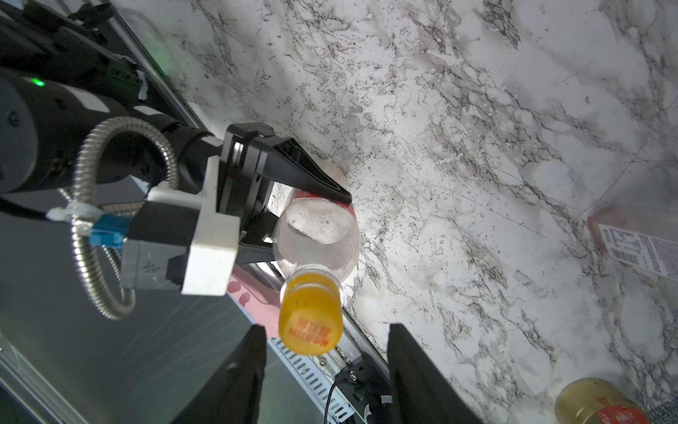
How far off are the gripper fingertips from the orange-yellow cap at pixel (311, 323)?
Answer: 0.010 meters
